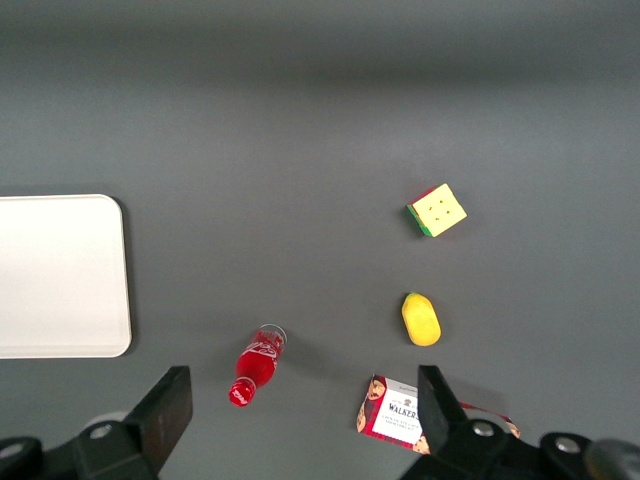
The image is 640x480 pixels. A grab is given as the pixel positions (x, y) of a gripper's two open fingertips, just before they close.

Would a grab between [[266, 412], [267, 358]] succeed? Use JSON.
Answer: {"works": false, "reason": "slips"}

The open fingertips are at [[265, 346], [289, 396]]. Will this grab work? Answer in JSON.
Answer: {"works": false, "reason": "misses"}

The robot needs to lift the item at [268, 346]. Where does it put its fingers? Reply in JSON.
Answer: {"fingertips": [[230, 370], [266, 387]]}

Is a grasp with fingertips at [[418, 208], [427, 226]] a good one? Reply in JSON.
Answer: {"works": false, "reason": "too_narrow"}

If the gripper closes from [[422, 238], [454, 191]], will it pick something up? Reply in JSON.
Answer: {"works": true}

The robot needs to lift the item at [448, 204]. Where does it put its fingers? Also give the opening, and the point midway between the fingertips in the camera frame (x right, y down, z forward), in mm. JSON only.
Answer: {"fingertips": [[411, 225], [456, 195]], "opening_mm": 79, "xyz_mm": [163, -44, 576]}

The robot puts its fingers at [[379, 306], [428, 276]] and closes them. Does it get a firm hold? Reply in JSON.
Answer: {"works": false, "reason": "misses"}

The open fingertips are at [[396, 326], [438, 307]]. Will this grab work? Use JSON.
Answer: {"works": true}

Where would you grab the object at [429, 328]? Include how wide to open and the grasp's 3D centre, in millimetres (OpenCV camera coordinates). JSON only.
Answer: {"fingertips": [[397, 324], [438, 310]], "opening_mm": 66, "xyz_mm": [145, 120, 598]}

